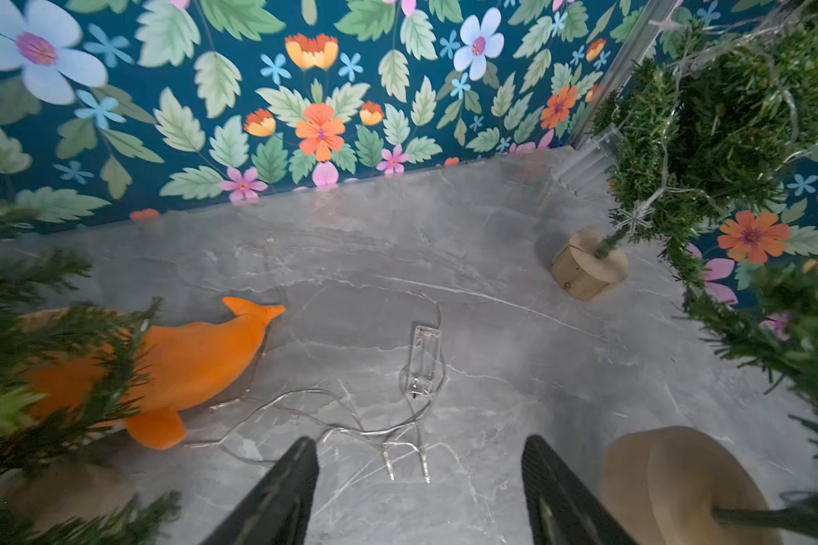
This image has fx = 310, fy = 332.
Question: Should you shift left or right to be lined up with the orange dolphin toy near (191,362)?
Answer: Left

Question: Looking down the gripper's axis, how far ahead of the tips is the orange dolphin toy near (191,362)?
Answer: Approx. 15.6 centimetres

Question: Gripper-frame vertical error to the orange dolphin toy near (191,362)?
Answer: Down 10.4 centimetres

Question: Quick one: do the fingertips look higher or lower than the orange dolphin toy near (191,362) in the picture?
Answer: Lower

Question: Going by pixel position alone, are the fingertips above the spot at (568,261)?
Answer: No

